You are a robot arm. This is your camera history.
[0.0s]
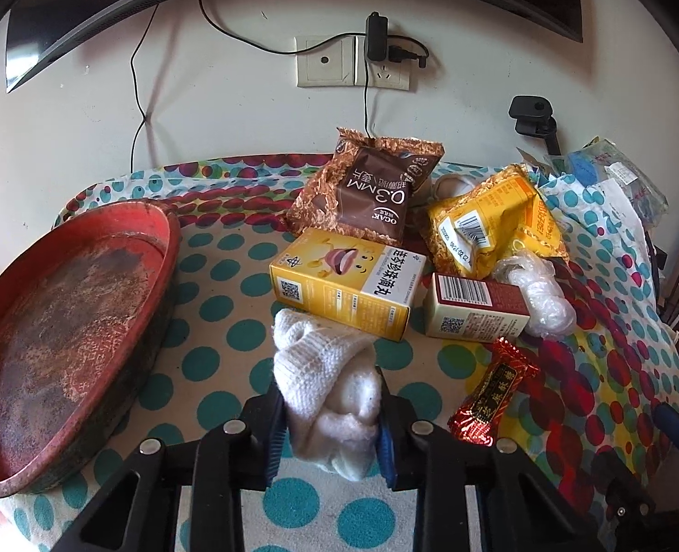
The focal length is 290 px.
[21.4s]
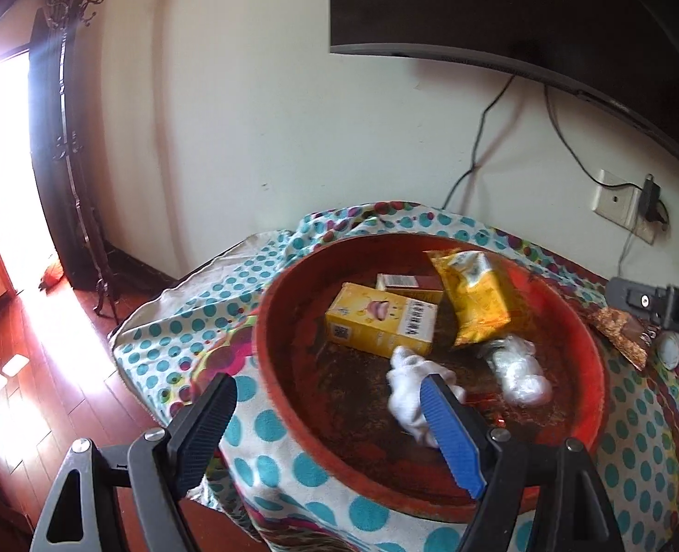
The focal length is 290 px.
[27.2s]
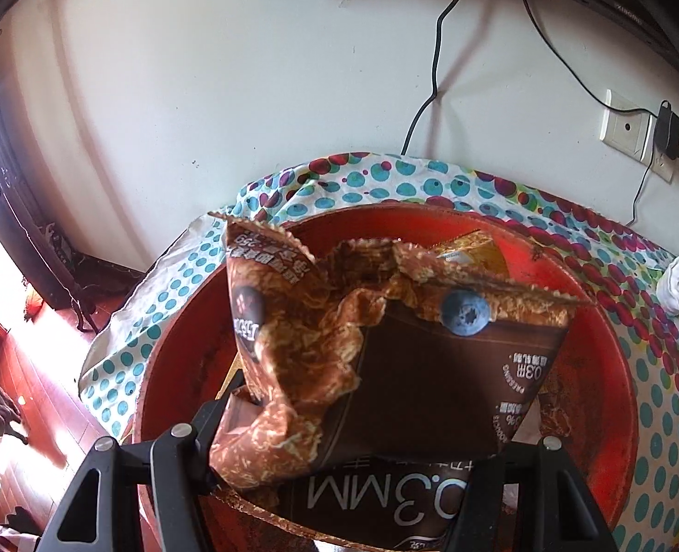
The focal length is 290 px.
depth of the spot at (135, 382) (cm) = 33.0
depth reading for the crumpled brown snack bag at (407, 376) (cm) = 5.9
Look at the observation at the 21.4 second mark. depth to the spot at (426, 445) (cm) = 16.1
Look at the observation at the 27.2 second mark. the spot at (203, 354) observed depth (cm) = 18.8
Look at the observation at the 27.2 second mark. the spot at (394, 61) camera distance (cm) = 30.0
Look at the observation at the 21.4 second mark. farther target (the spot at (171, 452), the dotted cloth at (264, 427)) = dotted cloth at (264, 427)
